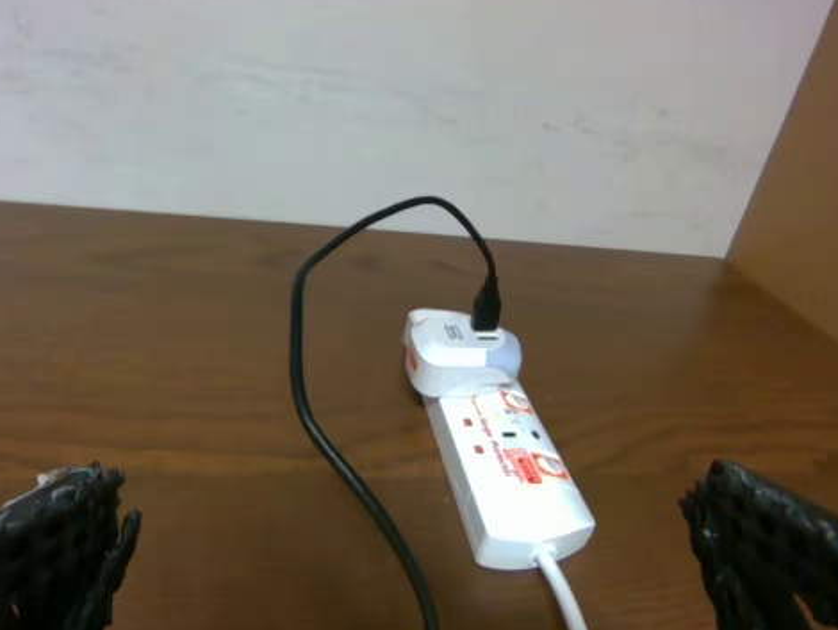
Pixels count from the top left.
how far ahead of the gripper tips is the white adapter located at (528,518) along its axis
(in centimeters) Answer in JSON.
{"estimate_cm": 14.5}
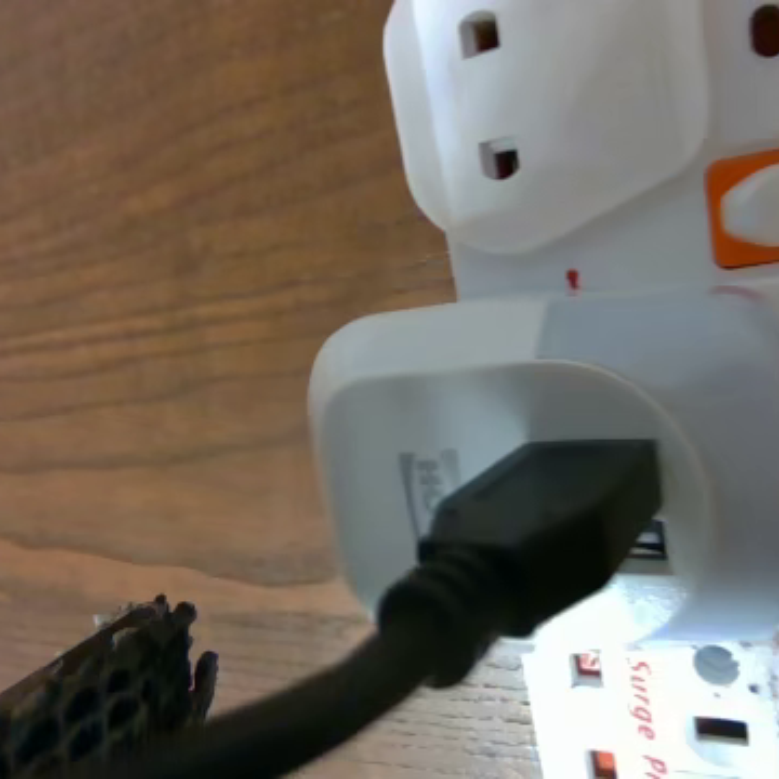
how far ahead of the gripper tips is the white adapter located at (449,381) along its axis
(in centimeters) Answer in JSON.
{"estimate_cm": 0.8}
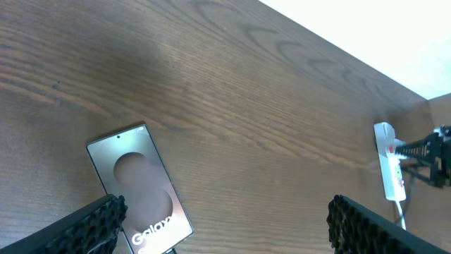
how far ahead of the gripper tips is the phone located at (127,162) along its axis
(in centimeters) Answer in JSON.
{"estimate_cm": 16.8}
